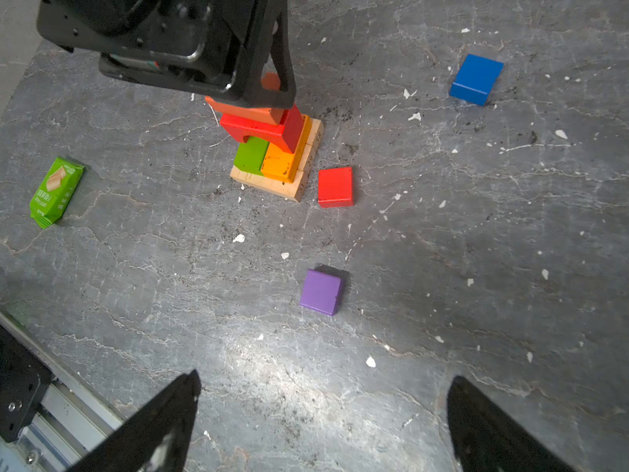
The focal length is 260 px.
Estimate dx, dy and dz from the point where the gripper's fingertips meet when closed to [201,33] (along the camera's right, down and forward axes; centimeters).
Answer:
(-4.5, -12.4, 0.9)

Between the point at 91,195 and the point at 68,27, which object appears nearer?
the point at 68,27

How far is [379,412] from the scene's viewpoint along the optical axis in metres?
0.201

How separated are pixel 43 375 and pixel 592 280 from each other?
1.684ft

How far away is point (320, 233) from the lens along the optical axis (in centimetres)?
24.3

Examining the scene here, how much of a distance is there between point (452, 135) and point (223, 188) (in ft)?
0.740

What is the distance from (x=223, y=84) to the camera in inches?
4.82

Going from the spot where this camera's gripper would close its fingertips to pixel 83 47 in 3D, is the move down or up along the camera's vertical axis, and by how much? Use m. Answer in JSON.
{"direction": "up", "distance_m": 0.132}

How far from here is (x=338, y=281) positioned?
0.215 metres

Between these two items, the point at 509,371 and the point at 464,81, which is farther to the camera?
the point at 464,81

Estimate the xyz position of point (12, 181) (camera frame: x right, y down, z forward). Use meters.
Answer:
(-0.429, -0.073, 0.389)

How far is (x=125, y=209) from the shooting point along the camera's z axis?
12.44 inches

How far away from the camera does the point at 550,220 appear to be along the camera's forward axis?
0.194 m

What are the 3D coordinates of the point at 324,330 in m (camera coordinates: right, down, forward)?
(0.009, 0.075, 0.225)

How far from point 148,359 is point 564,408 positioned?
13.63 inches

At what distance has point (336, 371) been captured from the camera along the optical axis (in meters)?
0.216

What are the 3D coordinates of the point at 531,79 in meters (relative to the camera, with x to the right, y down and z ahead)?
(0.183, -0.123, 0.217)

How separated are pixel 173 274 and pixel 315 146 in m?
0.189

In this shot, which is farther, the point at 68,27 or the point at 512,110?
the point at 512,110

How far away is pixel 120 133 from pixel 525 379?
0.478 meters

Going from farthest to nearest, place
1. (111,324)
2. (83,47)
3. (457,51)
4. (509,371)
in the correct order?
1. (111,324)
2. (457,51)
3. (509,371)
4. (83,47)

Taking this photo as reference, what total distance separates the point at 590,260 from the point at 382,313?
15.1cm

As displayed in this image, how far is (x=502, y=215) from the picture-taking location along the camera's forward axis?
0.204 m

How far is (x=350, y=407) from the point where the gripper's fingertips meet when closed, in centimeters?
13.9

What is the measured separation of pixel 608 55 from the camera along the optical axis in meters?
0.205

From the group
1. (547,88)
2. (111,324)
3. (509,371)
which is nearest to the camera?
(509,371)

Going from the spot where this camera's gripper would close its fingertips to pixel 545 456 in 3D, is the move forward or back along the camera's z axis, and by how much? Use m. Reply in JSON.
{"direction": "back", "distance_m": 0.037}
